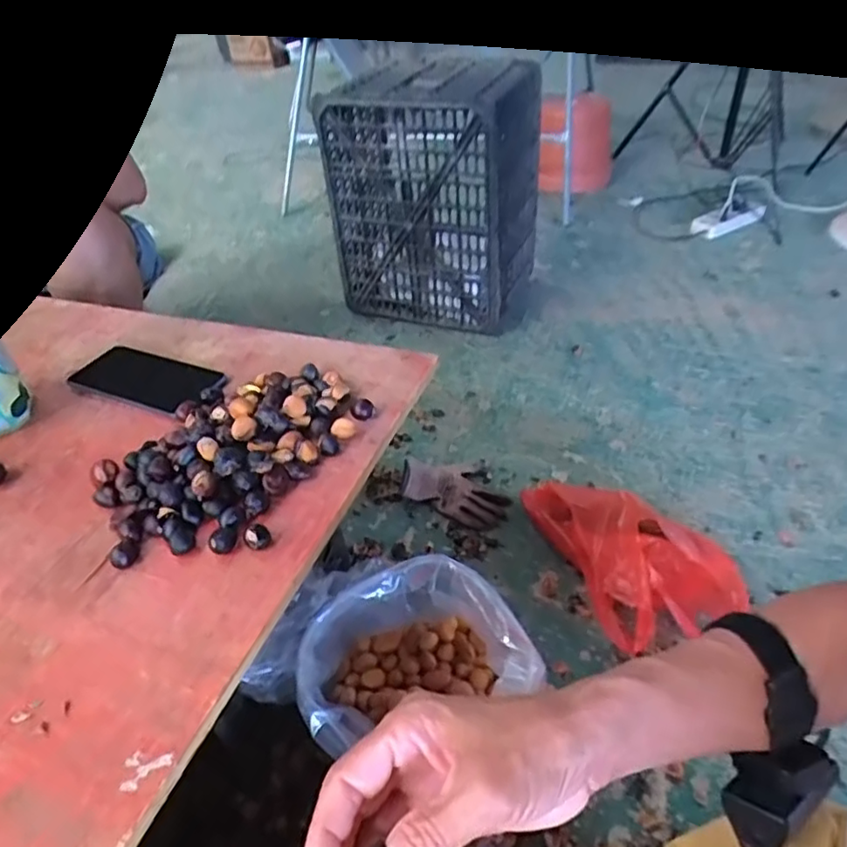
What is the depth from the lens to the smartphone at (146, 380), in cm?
65.0
